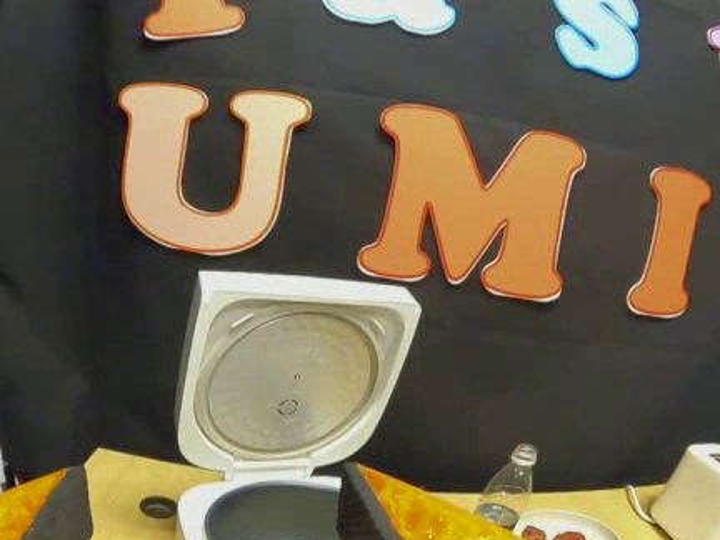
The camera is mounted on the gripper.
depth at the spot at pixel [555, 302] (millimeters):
883
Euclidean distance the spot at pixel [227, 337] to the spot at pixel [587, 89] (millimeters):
778
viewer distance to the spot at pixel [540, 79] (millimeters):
831
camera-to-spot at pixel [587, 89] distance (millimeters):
839
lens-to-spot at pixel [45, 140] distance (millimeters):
787
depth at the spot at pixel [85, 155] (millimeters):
819
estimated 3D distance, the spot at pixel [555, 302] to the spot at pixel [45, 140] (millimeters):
942
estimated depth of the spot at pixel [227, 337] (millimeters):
461
